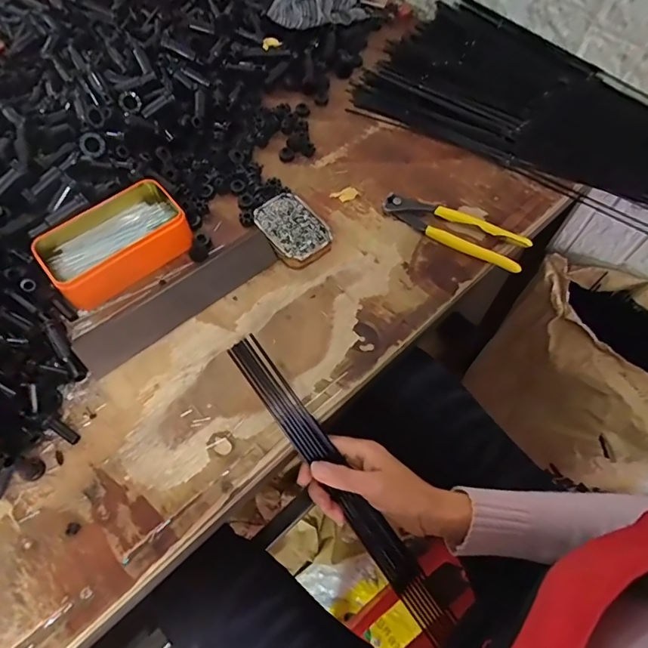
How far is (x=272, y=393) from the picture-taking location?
0.39 meters

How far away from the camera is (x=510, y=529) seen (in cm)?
39.8

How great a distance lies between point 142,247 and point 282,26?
0.38 meters

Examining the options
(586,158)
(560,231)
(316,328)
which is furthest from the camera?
(560,231)

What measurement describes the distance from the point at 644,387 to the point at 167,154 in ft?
2.13

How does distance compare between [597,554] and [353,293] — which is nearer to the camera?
[597,554]

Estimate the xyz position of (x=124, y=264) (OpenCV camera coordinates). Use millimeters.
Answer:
(-208, -62, 472)

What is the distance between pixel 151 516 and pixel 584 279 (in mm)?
715

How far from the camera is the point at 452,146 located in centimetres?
56.5

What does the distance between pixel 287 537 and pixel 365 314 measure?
71.0cm

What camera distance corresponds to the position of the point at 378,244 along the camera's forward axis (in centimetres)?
51.1

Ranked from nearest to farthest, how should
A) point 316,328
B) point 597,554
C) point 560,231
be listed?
point 597,554 < point 316,328 < point 560,231

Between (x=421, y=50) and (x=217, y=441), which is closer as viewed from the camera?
(x=217, y=441)

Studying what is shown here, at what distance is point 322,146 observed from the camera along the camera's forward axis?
575 mm

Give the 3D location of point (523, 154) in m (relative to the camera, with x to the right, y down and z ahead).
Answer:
(0.246, -0.209, 0.560)

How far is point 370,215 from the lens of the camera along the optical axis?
0.53m

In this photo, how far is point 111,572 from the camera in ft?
1.18

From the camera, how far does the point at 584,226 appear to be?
70.8 cm

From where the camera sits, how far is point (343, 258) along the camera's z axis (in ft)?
1.65

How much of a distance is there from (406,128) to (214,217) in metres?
0.27

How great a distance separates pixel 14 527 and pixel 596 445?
661mm

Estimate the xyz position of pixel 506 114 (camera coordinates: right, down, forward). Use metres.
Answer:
(0.227, -0.261, 0.565)

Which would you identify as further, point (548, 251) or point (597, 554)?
point (548, 251)
